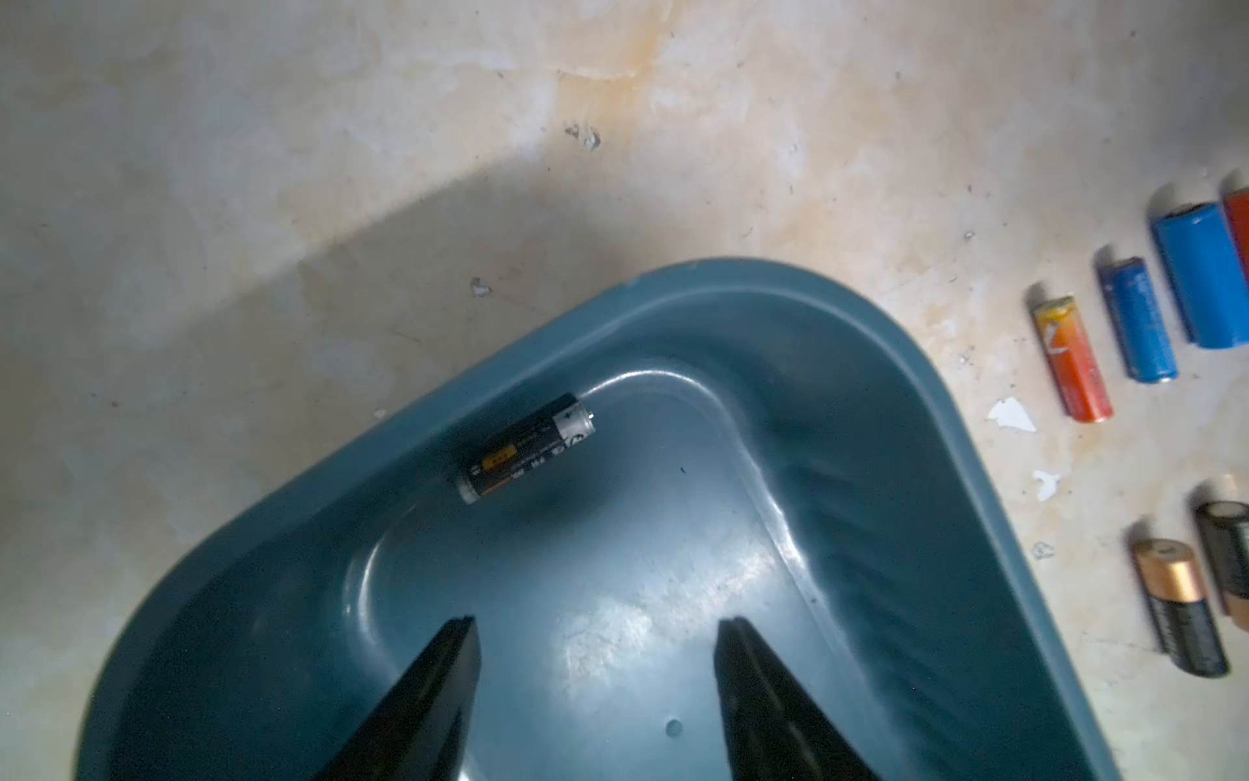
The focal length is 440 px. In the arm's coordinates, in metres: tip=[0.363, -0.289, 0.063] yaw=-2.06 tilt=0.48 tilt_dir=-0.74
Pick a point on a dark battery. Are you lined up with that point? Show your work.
Dark battery: at (1125, 280)
Going straight down, the gripper lands at: (592, 561)
Offset right in the image ≈ 0.193 m
Offset up in the image ≈ 0.087 m
Image right, in the arm's axes = (cos(yaw), sin(yaw)) = (cos(-2.06), sin(-2.06)) = (-0.470, -0.883)
Image up, in the arm's axes = (-sin(yaw), cos(yaw)) = (0.883, -0.470)
Move = offset right · image right + offset up · image up = 0.193 · (-0.470, -0.883) + 0.087 · (0.883, -0.470) = (-0.014, -0.211) m
Target = tip + move = (0.363, -0.289) + (-0.014, -0.211) = (0.349, -0.500) m
Length of the move = √((-0.014)² + (-0.211)²) = 0.211 m
Lined up (within 0.02 m)? 0.211 ≥ 0.02, so no
